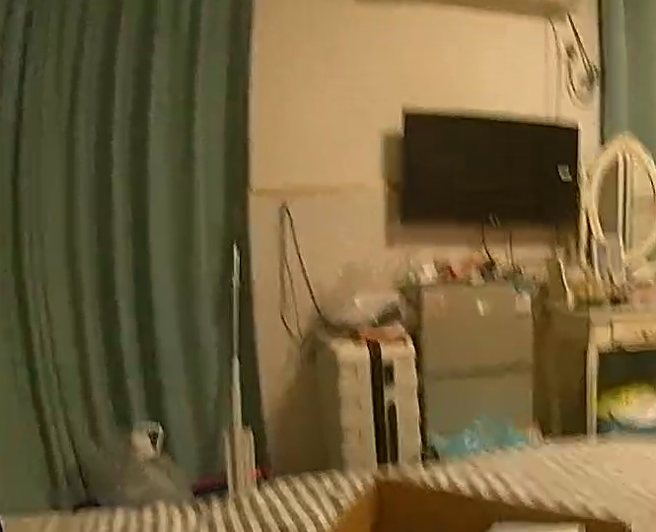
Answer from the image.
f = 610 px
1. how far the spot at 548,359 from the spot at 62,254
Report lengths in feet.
6.1 ft.
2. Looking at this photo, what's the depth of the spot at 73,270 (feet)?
7.1 ft.
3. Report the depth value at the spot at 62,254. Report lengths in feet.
7.0 ft.
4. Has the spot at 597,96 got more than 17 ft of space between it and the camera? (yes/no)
No.
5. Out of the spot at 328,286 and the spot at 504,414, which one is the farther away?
The spot at 328,286.
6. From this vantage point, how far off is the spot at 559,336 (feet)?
6.9 ft.
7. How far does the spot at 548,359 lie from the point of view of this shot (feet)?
6.9 ft.
